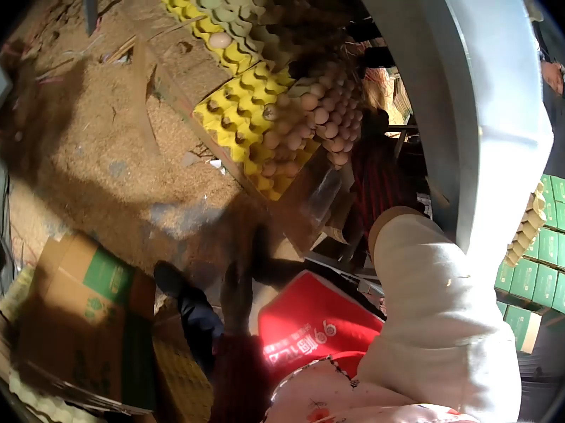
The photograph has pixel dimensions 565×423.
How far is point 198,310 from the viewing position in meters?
0.588

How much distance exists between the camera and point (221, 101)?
405 mm

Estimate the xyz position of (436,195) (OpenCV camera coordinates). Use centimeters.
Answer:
(17.1, -2.0, 19.5)

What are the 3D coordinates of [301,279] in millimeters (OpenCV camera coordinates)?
(49, 176, 535)

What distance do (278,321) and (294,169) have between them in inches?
15.90

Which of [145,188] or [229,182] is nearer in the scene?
[145,188]

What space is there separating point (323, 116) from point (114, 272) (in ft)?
2.525

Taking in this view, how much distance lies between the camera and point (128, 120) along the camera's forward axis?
0.531m

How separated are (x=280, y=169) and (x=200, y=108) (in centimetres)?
24.0

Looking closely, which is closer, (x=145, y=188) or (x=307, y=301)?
(x=307, y=301)

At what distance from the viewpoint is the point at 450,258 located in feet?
0.500

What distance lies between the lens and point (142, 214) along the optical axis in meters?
0.632

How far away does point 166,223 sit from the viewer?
2.301ft

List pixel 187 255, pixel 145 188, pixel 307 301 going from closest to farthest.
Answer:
pixel 307 301 < pixel 145 188 < pixel 187 255

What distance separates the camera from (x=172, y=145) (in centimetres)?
65.9

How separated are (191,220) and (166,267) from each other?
0.205 m

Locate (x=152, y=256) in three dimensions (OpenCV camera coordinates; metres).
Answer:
(-0.467, 0.158, 0.667)

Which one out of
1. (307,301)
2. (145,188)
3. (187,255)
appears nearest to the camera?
(307,301)

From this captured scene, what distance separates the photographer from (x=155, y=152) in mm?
625

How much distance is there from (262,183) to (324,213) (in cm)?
26.9

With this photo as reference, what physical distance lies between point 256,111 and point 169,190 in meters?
0.434

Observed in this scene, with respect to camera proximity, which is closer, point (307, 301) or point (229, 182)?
point (307, 301)

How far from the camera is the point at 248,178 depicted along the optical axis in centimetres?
49.5
